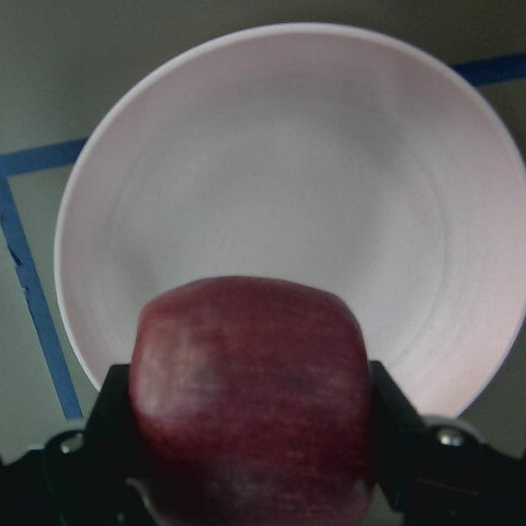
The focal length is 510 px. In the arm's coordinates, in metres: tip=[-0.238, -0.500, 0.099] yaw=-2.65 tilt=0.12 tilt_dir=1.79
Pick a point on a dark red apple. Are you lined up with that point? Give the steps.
Dark red apple: pixel (249, 377)
Where the gripper would land: (245, 385)
Error right in the image ≈ 0.000 m
Error up in the image ≈ 0.023 m
Image right, in the arm's axes = (cos(yaw), sin(yaw)) = (cos(-2.65), sin(-2.65)) = (-0.882, -0.472)
Image up, in the arm's axes = (-sin(yaw), cos(yaw)) = (0.472, -0.882)
Move = error right * image right + error up * image up = 0.000 * (-0.882, -0.472) + 0.023 * (0.472, -0.882) = (0.011, -0.020) m
Target = tip + move = (-0.238, -0.500) + (0.011, -0.020) = (-0.227, -0.520) m
Distance to move = sqrt(0.011^2 + (-0.020)^2) = 0.023 m
Lined up (within 0.02 m)? 0.023 >= 0.02, so no
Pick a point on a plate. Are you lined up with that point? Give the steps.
Plate: pixel (320, 156)
Where the gripper would land: (245, 385)
Error right in the image ≈ 0.032 m
Error up in the image ≈ 0.060 m
Image right, in the arm's axes = (cos(yaw), sin(yaw)) = (cos(-2.65), sin(-2.65)) = (-0.882, -0.472)
Image up, in the arm's axes = (-sin(yaw), cos(yaw)) = (0.472, -0.882)
Move = error right * image right + error up * image up = 0.032 * (-0.882, -0.472) + 0.060 * (0.472, -0.882) = (0.000, -0.068) m
Target = tip + move = (-0.238, -0.500) + (0.000, -0.068) = (-0.238, -0.568) m
Distance to move = sqrt(0.000^2 + (-0.068)^2) = 0.068 m
Lined up (within 0.02 m)? 0.068 >= 0.02, so no
